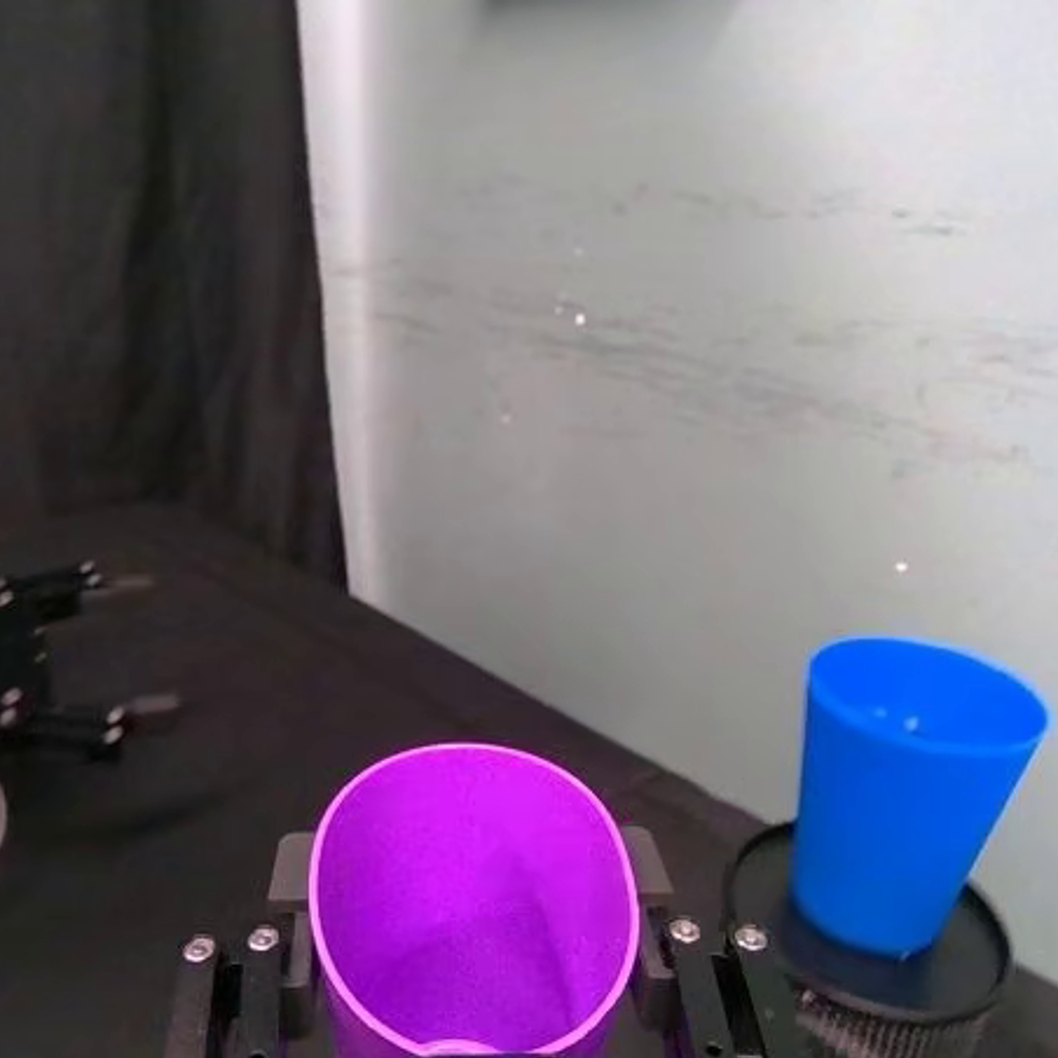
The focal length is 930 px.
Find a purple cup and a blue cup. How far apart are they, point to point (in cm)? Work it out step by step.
Purple cup: at (476, 902), depth ~ 17.3 cm
Blue cup: at (885, 782), depth ~ 24.9 cm
Offset across the image ~ 11.8 cm
Depth offset = 24.9 - 17.3 = 7.6 cm
Straight-line distance = sqrt(offset across the image**2 + depth offset**2) = sqrt(11.8**2 + 7.6**2) = 14.0 cm
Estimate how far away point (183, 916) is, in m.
0.415
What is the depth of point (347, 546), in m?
1.181
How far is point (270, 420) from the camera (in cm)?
104.1
